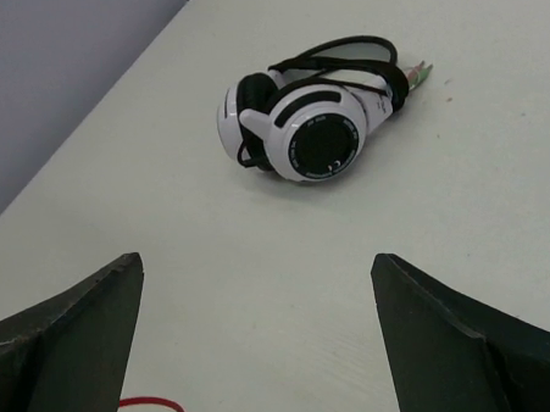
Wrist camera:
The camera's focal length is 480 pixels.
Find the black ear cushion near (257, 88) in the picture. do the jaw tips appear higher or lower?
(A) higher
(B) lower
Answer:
(B)
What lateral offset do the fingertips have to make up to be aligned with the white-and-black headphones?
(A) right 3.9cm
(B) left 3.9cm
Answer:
(A)
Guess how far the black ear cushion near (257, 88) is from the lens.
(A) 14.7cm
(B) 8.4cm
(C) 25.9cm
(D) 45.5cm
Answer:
(D)
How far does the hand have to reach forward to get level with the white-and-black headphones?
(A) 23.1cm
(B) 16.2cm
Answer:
(A)
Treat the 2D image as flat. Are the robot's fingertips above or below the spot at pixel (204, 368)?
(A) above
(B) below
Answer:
(A)
